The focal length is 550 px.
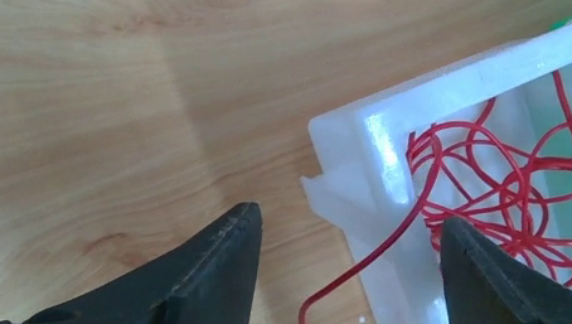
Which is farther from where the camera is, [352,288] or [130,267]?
[352,288]

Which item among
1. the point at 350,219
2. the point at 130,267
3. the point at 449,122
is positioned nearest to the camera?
the point at 350,219

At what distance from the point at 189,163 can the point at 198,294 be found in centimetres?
10.6

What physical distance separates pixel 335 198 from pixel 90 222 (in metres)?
0.08

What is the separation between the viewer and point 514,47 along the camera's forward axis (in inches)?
5.56

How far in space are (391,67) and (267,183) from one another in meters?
0.07

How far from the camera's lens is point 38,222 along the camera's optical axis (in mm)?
188

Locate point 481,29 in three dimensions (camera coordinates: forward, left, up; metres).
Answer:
(0.225, -0.084, 0.057)

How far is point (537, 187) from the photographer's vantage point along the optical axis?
0.23m

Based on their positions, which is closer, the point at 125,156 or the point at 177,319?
the point at 177,319

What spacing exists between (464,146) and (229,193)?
98mm

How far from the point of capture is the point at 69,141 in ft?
0.61

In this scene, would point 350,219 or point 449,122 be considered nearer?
point 350,219

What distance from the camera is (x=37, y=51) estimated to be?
0.18 metres

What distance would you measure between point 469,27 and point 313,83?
7.4 centimetres

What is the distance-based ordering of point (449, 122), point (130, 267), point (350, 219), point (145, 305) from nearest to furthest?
point (145, 305) → point (350, 219) → point (130, 267) → point (449, 122)

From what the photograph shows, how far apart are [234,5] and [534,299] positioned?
0.488 ft

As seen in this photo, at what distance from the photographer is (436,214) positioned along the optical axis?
8.09 inches

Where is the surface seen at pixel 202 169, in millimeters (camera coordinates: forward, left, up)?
(200, 29, -3)

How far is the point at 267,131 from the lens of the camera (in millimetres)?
205

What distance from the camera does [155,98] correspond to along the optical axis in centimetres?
19.3

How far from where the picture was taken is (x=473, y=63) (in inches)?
5.47

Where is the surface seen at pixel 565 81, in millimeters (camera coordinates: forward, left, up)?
(202, -110, 32)
